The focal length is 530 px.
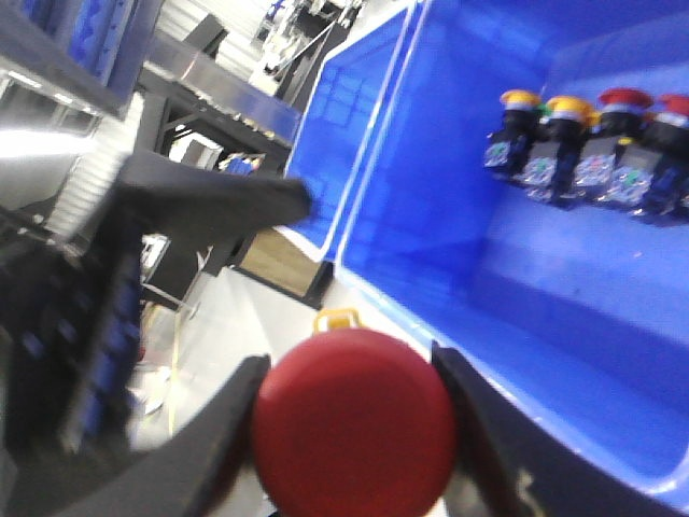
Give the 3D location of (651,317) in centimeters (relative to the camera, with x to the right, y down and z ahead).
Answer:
(22.3, 5.1, 38.5)

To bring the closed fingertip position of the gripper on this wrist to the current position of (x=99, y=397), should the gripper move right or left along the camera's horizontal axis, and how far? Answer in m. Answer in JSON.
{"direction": "left", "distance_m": 0.081}

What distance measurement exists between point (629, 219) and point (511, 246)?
13.8cm

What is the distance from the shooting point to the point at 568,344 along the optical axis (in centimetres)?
44.7

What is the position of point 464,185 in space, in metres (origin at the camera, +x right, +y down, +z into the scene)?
(0.136, -0.067, 0.584)

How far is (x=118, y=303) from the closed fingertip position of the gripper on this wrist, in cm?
11.1

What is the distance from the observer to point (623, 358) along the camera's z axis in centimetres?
39.5

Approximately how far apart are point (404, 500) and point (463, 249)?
526 millimetres

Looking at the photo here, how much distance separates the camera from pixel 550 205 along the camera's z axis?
19.69 inches

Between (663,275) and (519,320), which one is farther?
(519,320)

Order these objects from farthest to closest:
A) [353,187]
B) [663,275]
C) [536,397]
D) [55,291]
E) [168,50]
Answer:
[168,50]
[353,187]
[663,275]
[536,397]
[55,291]

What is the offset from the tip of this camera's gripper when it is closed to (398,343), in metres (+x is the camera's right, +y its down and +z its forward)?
(0.008, -0.014, -0.018)

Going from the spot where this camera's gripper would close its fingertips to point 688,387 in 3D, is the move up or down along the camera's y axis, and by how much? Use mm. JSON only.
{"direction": "down", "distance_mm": 59}

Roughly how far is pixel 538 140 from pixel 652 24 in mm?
131

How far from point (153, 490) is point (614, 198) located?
1.259ft

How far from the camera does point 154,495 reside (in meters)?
0.07

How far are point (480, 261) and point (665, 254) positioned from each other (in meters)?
0.22

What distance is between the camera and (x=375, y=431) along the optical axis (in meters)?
0.09

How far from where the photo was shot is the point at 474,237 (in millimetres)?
597

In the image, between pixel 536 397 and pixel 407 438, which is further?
pixel 536 397

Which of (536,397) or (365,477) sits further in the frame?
(536,397)

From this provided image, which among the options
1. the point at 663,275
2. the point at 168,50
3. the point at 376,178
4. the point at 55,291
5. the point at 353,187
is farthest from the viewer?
the point at 168,50

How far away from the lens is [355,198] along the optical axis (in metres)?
0.61

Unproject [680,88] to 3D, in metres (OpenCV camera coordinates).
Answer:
(0.267, -0.124, 0.420)

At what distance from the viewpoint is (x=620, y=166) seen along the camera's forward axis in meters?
0.38

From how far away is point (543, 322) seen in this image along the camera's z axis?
1.578 ft

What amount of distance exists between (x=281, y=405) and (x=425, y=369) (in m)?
0.03
